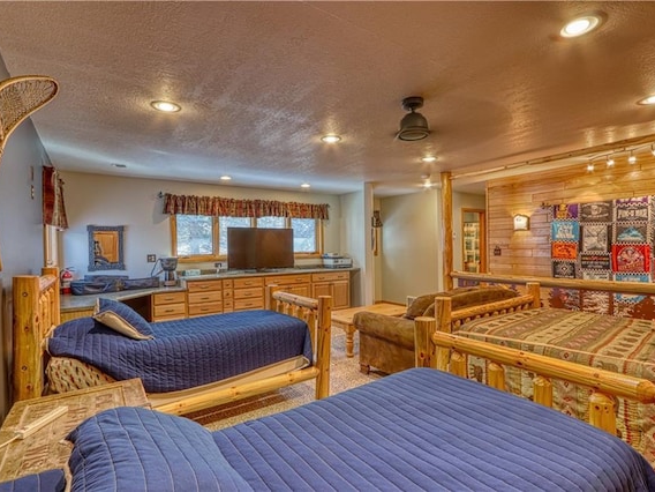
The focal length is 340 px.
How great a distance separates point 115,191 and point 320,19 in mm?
4599

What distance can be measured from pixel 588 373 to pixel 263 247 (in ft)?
17.0

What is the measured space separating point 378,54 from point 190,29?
0.95 metres

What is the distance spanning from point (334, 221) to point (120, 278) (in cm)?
401

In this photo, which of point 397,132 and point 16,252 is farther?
point 397,132

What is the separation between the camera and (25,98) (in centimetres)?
147

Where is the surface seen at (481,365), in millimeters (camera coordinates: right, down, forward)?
(1192, 924, 2638)

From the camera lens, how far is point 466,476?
39.1 inches

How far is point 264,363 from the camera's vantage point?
278cm

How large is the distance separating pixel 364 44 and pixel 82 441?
196 centimetres

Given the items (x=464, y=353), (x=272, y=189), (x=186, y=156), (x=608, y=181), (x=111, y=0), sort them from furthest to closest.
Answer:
1. (x=272, y=189)
2. (x=608, y=181)
3. (x=186, y=156)
4. (x=464, y=353)
5. (x=111, y=0)

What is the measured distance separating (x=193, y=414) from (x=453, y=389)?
7.43 ft

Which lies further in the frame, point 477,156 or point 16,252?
point 477,156

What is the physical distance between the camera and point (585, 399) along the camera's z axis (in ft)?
6.32

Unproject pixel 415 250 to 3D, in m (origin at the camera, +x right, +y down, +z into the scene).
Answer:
(1.83, 0.08, 7.06)

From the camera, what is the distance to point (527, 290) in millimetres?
3563

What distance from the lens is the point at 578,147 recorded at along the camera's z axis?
12.4 ft

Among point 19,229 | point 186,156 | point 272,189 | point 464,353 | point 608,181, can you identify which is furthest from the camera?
point 272,189

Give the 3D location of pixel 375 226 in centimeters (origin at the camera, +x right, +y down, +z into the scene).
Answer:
(91, -36, 649)

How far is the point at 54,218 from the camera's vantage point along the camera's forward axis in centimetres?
339

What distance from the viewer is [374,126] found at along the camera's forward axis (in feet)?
9.89

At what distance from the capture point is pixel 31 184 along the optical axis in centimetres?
263

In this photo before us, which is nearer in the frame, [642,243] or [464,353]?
[464,353]
